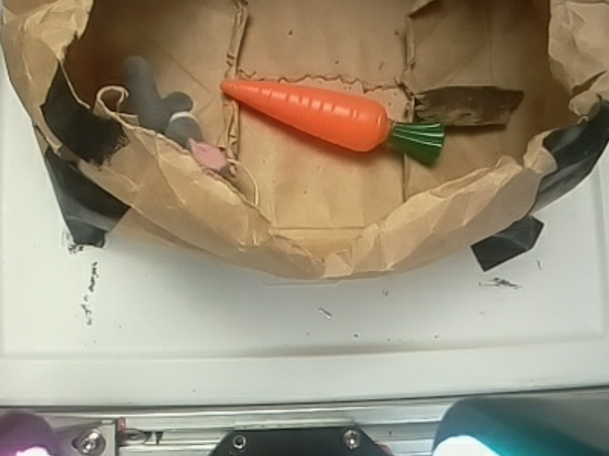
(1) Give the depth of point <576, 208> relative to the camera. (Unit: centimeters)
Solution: Maybe 31.0 cm.
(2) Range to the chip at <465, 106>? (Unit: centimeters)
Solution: Depth: 29.7 cm.
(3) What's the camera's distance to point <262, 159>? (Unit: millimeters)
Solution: Depth: 288 mm.
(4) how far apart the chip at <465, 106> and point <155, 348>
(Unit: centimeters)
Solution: They're about 21.8 cm apart.
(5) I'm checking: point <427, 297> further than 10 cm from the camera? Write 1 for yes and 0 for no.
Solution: 1
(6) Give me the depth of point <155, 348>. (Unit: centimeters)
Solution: The camera is 26.5 cm from point <155, 348>.
